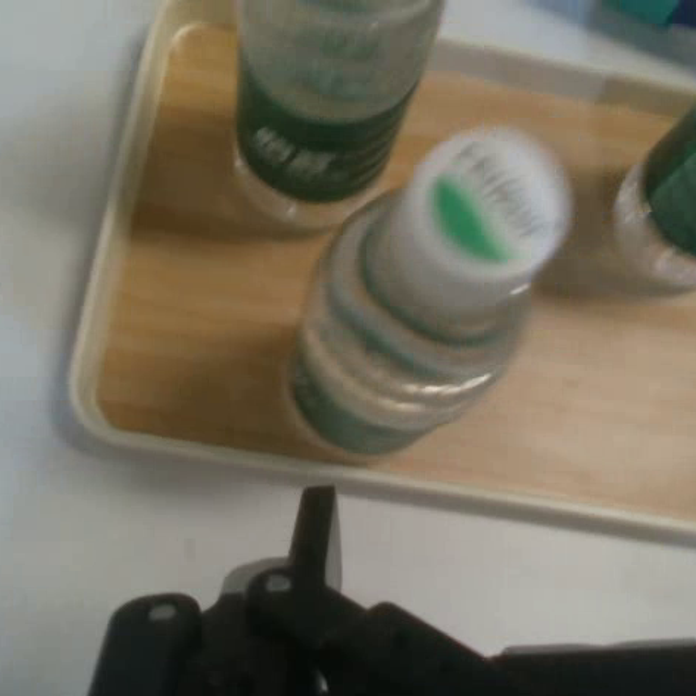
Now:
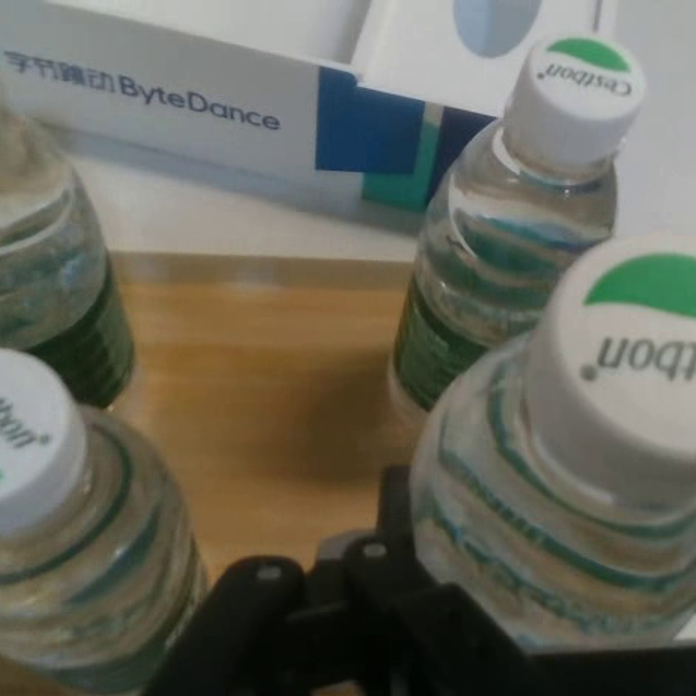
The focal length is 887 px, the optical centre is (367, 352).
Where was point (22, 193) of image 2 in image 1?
out of view
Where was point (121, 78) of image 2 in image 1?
out of view
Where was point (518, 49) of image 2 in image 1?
out of view
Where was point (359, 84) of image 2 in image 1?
out of view
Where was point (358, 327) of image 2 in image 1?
[583, 148]
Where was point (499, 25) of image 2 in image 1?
out of view
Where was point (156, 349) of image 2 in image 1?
hidden
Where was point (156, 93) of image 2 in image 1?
out of view
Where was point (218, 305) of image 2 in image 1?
[448, 102]
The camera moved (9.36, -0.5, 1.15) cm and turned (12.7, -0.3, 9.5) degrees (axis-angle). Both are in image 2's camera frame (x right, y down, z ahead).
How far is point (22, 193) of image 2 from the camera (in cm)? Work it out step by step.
In image 1: out of view, so can't triangulate
Depth by eye ≈ 23.9 cm
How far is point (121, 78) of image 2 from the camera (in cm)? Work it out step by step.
In image 1: out of view, so can't triangulate
Depth by eye ≈ 40.5 cm
